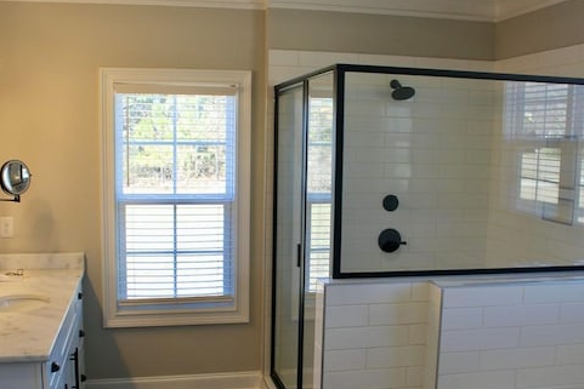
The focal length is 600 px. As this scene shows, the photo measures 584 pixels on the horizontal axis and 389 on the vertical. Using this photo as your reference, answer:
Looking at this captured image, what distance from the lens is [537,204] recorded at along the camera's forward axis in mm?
3385

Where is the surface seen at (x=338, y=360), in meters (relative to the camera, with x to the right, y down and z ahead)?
(0.20, 0.71, 2.52)

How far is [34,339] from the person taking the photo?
220 centimetres

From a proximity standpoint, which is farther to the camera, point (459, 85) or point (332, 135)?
point (459, 85)

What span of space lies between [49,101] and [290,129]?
4.58 feet

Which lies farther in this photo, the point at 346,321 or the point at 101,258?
the point at 101,258

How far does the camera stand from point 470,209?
3.72 m

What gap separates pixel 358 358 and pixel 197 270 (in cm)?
142

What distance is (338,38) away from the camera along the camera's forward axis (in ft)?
11.9

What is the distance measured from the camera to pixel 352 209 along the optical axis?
10.2 feet

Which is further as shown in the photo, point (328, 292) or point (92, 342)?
point (92, 342)

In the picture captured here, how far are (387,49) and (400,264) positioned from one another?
136cm

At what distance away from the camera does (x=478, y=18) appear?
382 centimetres

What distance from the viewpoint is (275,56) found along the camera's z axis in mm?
3535

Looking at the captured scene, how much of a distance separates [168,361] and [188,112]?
5.06ft

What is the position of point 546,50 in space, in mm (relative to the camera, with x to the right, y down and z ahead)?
(1418, -802, 3407)

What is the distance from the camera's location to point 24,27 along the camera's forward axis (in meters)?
3.35

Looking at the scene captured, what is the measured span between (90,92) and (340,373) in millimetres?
2129

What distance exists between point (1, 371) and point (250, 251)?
1797mm

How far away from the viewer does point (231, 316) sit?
369cm

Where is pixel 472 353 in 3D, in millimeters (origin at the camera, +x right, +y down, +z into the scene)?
(772, 680, 2555)
